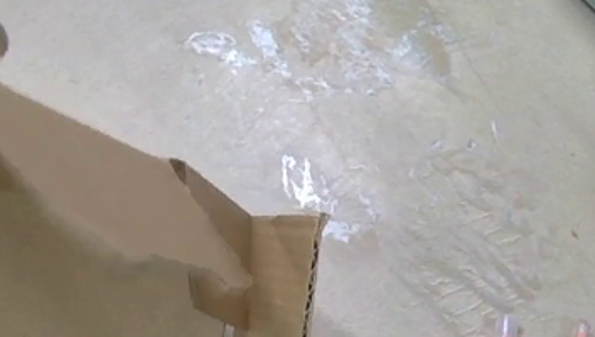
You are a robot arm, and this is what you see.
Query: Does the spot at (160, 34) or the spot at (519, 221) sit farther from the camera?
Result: I'd go with the spot at (160, 34).
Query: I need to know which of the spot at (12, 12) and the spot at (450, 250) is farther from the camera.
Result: Looks like the spot at (12, 12).
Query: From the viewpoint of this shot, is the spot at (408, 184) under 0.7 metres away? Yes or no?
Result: Yes.
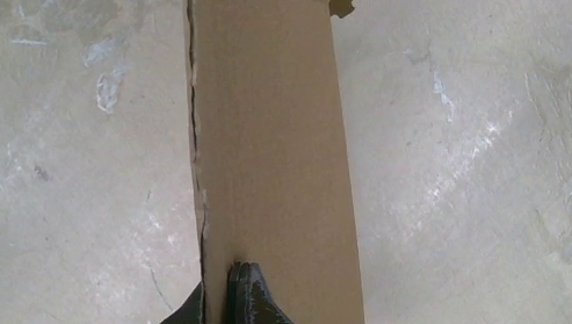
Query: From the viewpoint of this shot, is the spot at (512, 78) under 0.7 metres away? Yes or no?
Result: Yes.
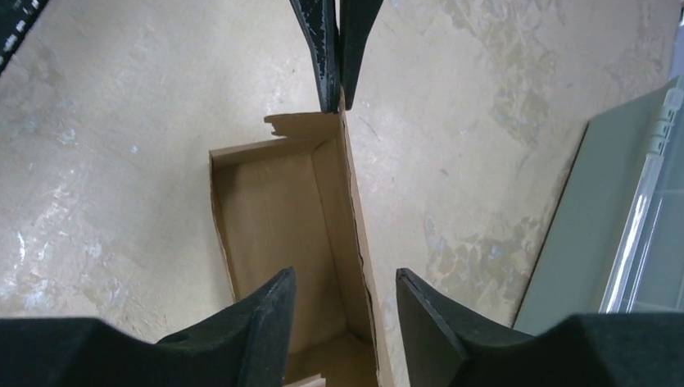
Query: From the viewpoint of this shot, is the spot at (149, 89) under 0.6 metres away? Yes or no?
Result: Yes.
